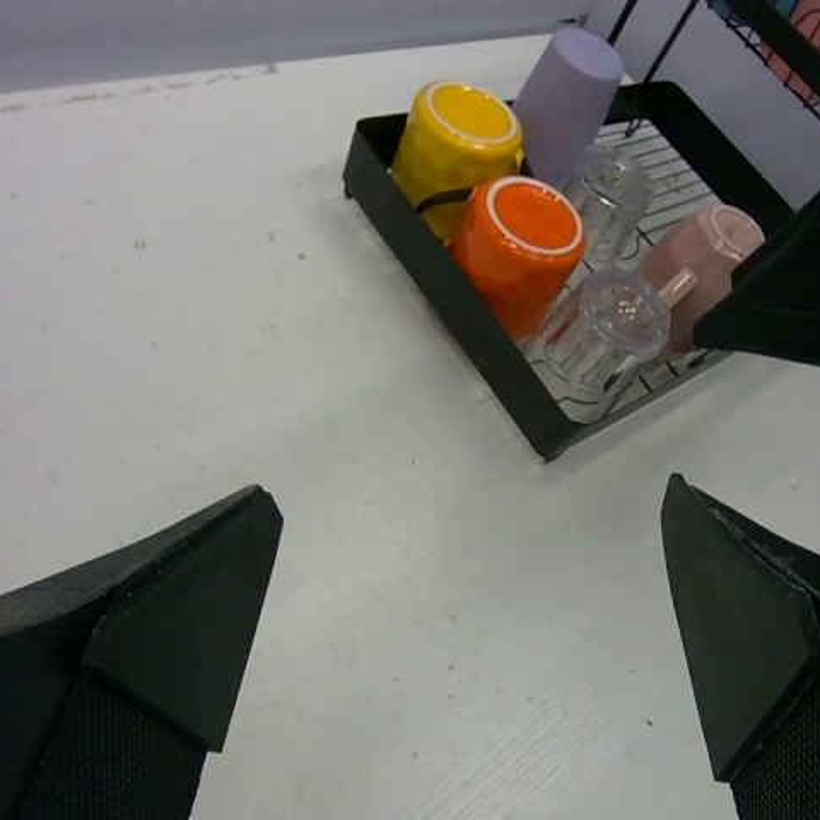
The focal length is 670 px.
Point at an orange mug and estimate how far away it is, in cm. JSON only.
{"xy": [520, 240], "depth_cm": 42.7}
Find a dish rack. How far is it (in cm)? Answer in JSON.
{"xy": [653, 123], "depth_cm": 74.9}
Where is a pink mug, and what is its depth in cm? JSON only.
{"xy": [691, 263], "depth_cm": 48.3}
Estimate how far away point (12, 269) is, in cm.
41.1
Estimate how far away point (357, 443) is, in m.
0.440
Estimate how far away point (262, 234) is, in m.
0.495
